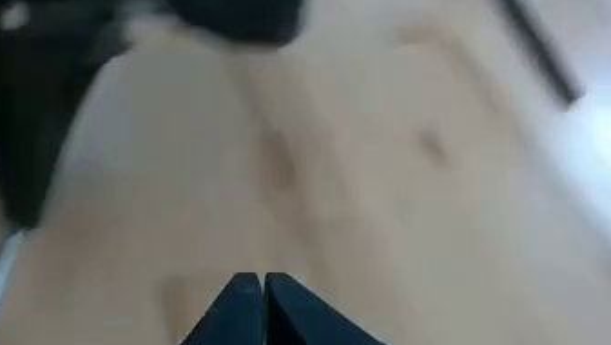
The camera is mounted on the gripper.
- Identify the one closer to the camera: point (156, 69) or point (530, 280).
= point (530, 280)
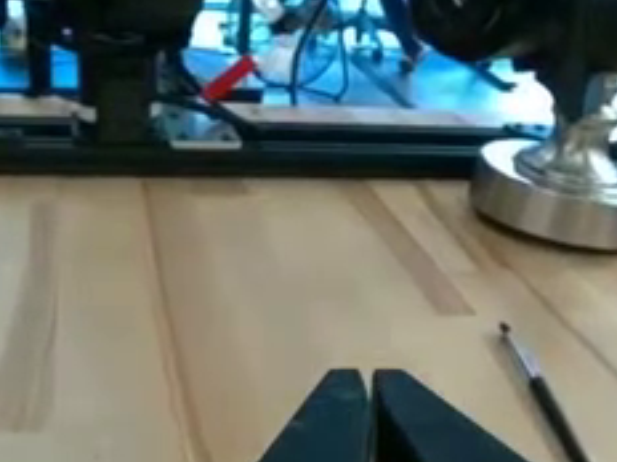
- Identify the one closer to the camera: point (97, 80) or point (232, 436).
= point (232, 436)
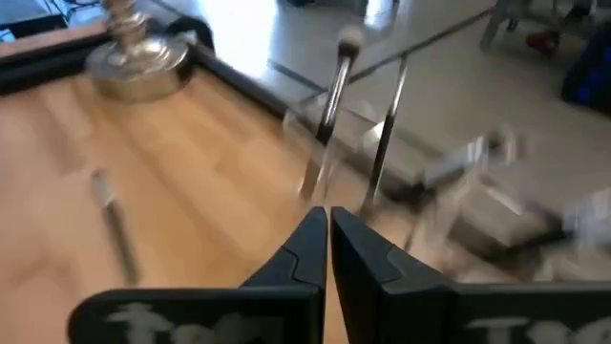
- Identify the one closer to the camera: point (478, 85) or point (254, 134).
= point (254, 134)
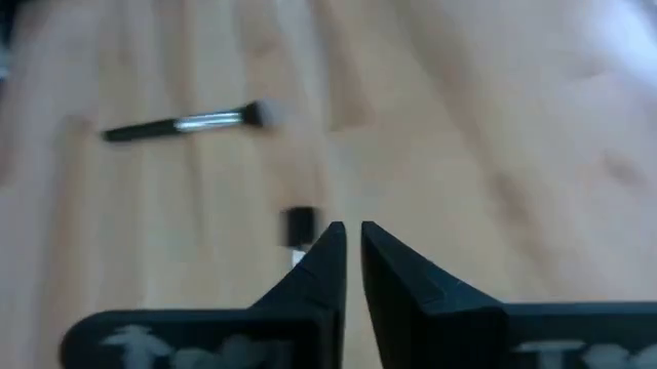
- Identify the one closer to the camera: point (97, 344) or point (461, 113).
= point (97, 344)
